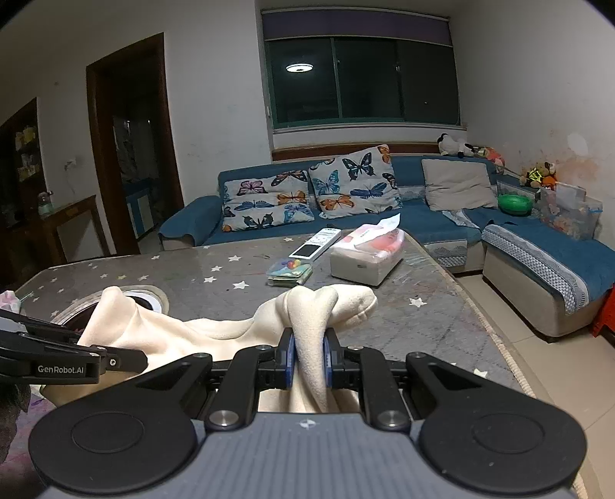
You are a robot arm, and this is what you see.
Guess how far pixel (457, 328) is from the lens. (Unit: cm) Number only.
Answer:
31.3
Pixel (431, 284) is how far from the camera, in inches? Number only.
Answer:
16.3
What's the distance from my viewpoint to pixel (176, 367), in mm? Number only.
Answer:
79
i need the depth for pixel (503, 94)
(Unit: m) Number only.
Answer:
1.721
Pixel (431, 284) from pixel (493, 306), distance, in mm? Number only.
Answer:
1261
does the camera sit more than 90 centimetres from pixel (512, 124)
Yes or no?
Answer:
yes
